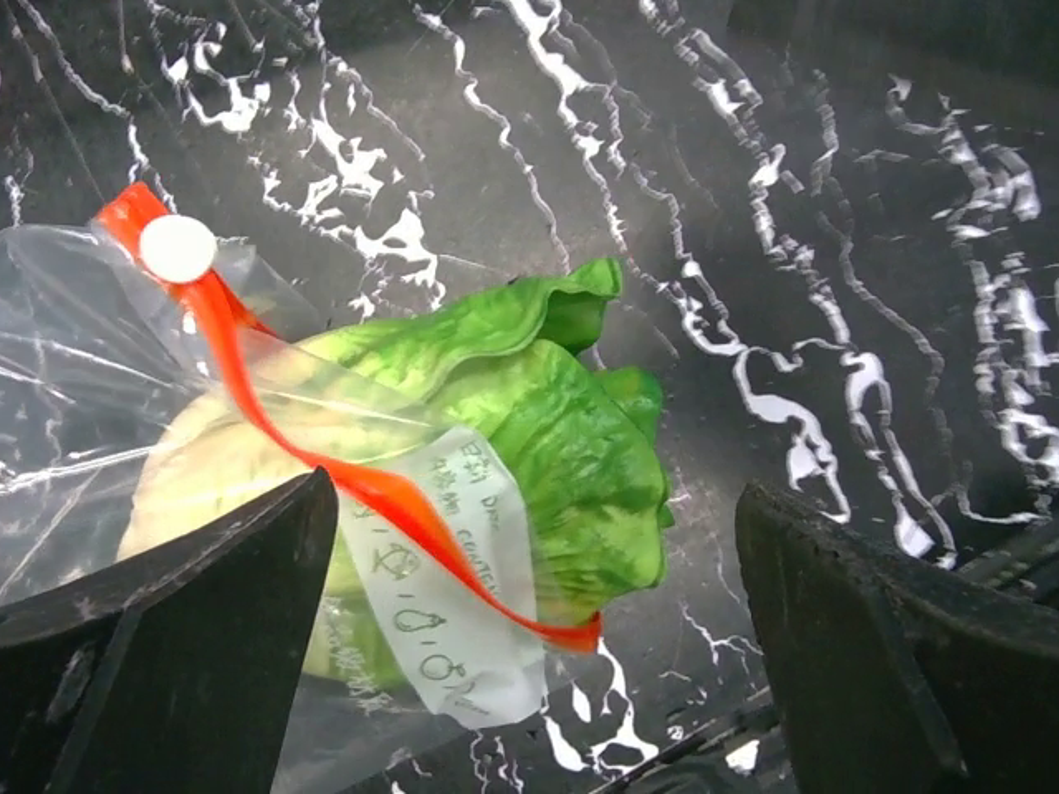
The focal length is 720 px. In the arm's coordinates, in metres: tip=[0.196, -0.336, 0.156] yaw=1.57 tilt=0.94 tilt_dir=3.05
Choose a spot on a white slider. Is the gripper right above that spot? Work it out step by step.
White slider: at (176, 239)
Spot straight below the gripper: (513, 482)
Gap right in the image ≈ -0.082 m
Gap up in the image ≈ 0.059 m
Image right, in the arm's axes = (cos(yaw), sin(yaw)) = (cos(1.57), sin(1.57)) = (0.001, 1.000)
Image up, in the arm's axes = (-sin(yaw), cos(yaw)) = (-1.000, 0.001)
Move = gap right * image right + gap up * image up = -0.082 * (0.001, 1.000) + 0.059 * (-1.000, 0.001) = (-0.059, -0.082) m
New position = tip + move = (0.196, -0.336) + (-0.059, -0.082) = (0.137, -0.418) m
Length of the move = sqrt((-0.059)^2 + (-0.082)^2) = 0.101 m
Lined up (within 0.02 m)? 0.101 >= 0.02, so no
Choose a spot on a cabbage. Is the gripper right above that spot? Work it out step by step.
Cabbage: at (479, 359)
Spot straight below the gripper: (513, 482)
Gap right in the image ≈ -0.010 m
Gap up in the image ≈ 0.033 m
Image right, in the arm's axes = (cos(yaw), sin(yaw)) = (cos(1.57), sin(1.57)) = (0.001, 1.000)
Image up, in the arm's axes = (-sin(yaw), cos(yaw)) = (-1.000, 0.001)
Move = gap right * image right + gap up * image up = -0.010 * (0.001, 1.000) + 0.033 * (-1.000, 0.001) = (-0.033, -0.010) m
New position = tip + move = (0.196, -0.336) + (-0.033, -0.010) = (0.163, -0.346) m
Length of the move = sqrt((-0.033)^2 + (-0.010)^2) = 0.034 m
Lined up (within 0.02 m)? 0.034 >= 0.02, so no
